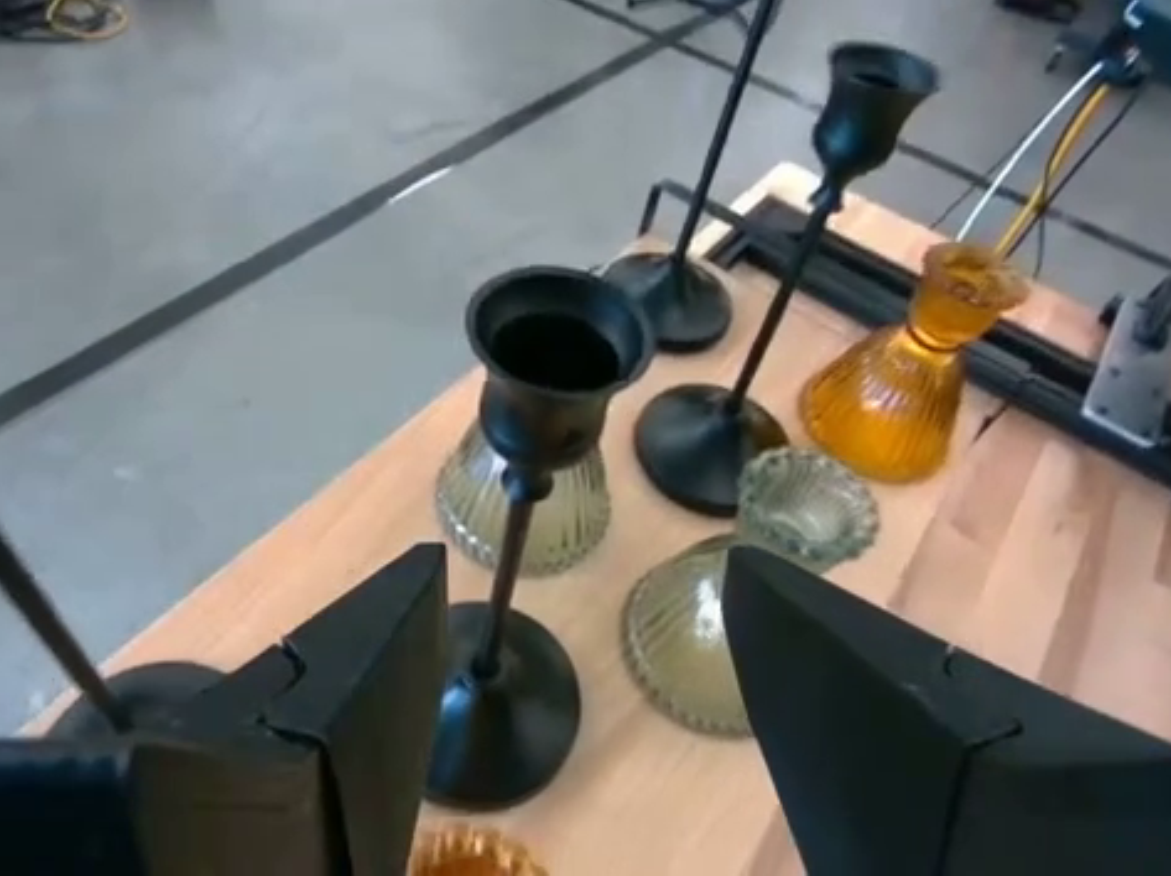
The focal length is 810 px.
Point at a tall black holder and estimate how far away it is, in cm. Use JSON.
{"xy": [704, 429], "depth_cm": 34.1}
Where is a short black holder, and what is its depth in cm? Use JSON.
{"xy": [555, 327], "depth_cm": 15.0}
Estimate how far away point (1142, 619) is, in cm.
49.5
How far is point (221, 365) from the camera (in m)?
1.616
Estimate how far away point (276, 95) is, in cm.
226.1
